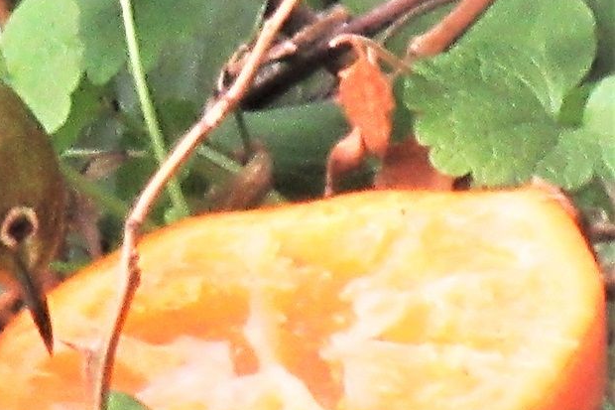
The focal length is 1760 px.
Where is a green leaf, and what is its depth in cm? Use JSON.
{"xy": [497, 117], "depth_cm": 20.0}
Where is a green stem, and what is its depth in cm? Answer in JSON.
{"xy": [148, 105], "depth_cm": 21.8}
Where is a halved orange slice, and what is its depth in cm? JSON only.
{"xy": [332, 333], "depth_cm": 20.1}
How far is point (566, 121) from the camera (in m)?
0.20
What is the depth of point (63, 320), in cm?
20.6
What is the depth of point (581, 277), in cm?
18.3
